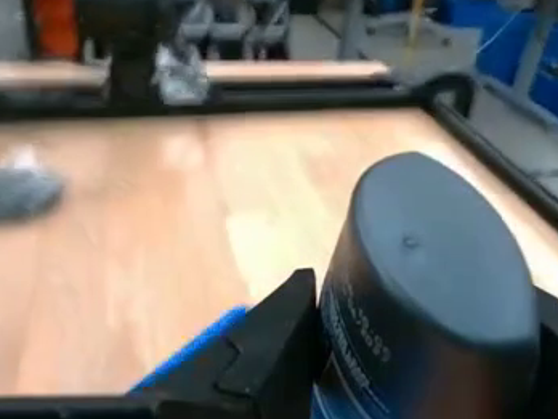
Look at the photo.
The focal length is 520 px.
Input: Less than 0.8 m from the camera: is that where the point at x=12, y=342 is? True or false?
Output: True.
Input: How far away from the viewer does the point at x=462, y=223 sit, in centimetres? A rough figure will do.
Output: About 8 cm.
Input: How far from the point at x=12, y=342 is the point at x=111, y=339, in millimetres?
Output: About 58 mm.
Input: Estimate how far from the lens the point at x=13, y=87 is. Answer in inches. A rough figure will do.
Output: About 24 in.
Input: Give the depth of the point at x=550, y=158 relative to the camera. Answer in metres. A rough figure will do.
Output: About 2.56 m.
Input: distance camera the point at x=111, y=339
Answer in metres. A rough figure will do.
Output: About 0.35 m.
